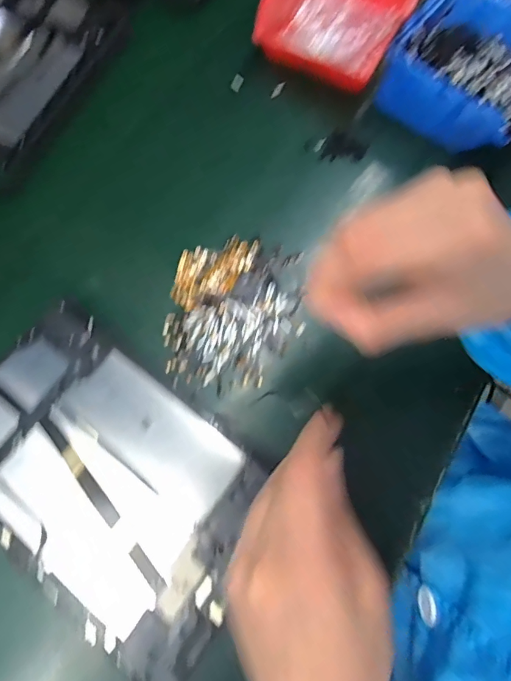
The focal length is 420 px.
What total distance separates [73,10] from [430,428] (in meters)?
0.543

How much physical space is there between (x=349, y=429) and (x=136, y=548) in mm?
206

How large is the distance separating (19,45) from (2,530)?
45.0 cm

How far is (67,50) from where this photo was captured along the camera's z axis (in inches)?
15.49

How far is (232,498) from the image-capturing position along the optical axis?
30.9 centimetres

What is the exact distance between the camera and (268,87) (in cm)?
41.0

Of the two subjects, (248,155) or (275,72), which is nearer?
(275,72)

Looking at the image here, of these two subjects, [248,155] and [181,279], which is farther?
[248,155]

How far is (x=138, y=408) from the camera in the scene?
0.314 m

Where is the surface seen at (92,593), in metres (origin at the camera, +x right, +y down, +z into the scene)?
(-0.109, 0.164, 0.297)

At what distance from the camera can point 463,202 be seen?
15.9cm

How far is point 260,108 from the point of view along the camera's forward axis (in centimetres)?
42.2

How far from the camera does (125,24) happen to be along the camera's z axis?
40.2 cm

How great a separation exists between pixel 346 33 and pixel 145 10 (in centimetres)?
22.0

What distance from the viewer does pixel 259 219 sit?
47.9 cm

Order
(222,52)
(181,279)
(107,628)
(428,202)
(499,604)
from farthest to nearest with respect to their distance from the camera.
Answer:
(222,52) > (181,279) > (107,628) > (499,604) > (428,202)

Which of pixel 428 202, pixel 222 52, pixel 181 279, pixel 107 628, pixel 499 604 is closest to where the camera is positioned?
pixel 428 202

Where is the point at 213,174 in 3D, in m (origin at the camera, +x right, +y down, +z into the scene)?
(-0.050, -0.194, 0.464)

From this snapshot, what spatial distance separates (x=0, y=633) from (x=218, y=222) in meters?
0.421

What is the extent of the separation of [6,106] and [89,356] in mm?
269

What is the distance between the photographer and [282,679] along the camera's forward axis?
0.651 feet

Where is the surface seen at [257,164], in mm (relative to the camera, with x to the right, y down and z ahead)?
(1, -200, 453)

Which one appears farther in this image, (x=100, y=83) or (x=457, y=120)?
(x=100, y=83)
